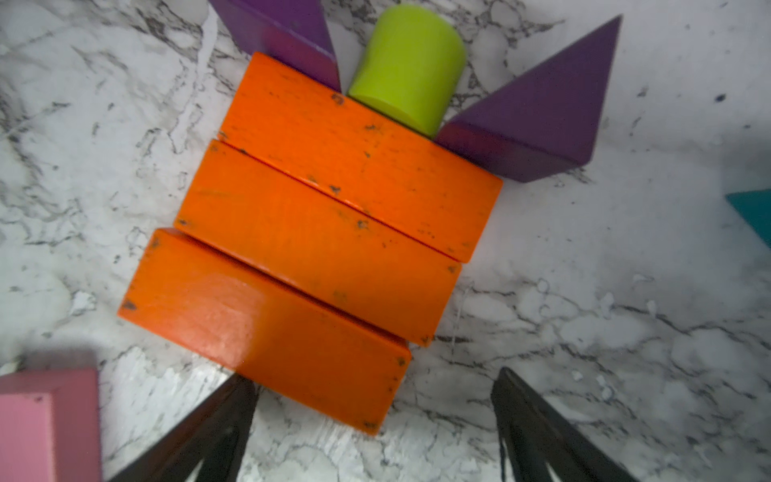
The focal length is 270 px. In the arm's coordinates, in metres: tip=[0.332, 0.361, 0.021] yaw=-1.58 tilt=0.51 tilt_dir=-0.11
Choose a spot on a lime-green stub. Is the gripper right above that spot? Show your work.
Lime-green stub: at (407, 67)
Where the gripper would land: (379, 390)
Offset right in the picture ≈ 0.007 m
Offset up in the picture ≈ 0.099 m
Picture right, in the arm's axes = (cos(yaw), sin(yaw)) = (cos(-1.58), sin(-1.58)) = (-0.009, -1.000)
Picture up, in the arm's axes = (-sin(yaw), cos(yaw)) = (1.000, -0.009)
Move = offset right × picture right + offset up × picture up = 0.007 × (-0.009, -1.000) + 0.099 × (1.000, -0.009) = (0.099, -0.008) m
New position = tip + move = (0.332, 0.361) + (0.099, -0.008) = (0.431, 0.353) m
Length of the move = √(0.099² + (-0.008)²) = 0.099 m
Lined up (within 0.02 m)? 0.099 ≥ 0.02, so no
